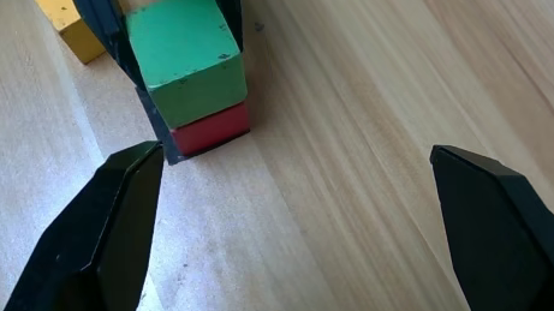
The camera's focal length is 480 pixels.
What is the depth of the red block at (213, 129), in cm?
24.6
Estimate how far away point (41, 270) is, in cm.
7.8
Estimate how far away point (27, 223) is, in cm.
25.0
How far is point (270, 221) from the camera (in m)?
0.253
